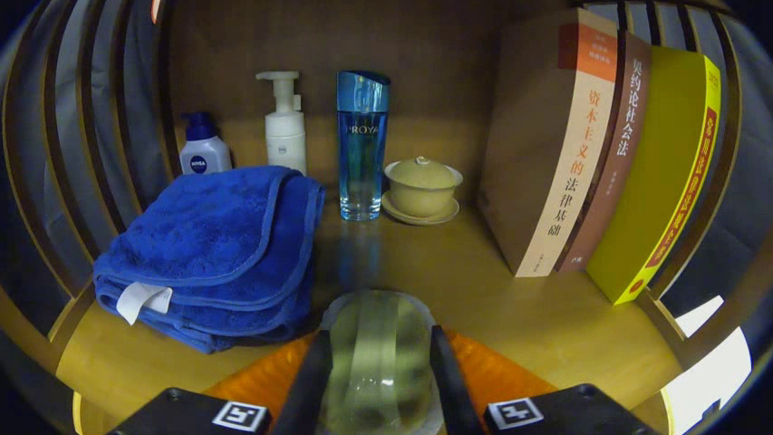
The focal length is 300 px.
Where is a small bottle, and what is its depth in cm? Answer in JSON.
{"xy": [363, 87], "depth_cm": 27.3}
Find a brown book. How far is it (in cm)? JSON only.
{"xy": [617, 153], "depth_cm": 19.1}
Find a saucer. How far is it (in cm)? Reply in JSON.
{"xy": [448, 214], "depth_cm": 34.4}
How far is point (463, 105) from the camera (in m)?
0.352
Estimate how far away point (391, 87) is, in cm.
33.8
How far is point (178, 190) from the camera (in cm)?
24.0
